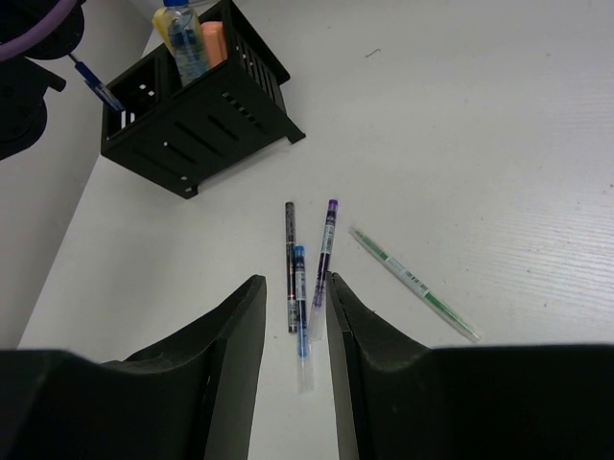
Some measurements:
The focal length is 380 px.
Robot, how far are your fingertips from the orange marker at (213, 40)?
31.3 cm
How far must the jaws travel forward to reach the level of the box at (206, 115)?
26.0 cm
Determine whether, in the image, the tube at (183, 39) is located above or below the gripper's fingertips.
above
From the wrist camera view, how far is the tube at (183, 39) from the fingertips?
31.8 cm
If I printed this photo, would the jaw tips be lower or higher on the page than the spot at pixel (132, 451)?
higher
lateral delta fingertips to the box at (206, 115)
9.8 cm left
